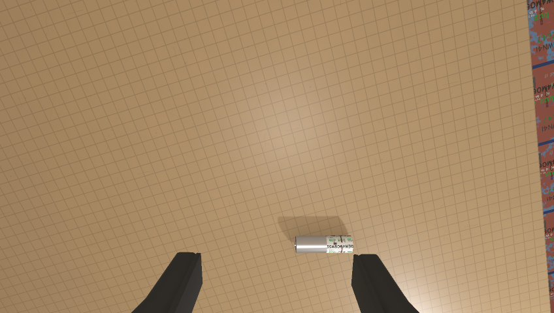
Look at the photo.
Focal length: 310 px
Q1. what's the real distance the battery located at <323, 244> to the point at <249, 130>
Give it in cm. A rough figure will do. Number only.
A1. 17

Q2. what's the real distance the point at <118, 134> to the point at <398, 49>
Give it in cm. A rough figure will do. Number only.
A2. 33

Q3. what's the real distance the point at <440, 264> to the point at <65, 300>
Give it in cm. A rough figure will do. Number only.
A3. 51

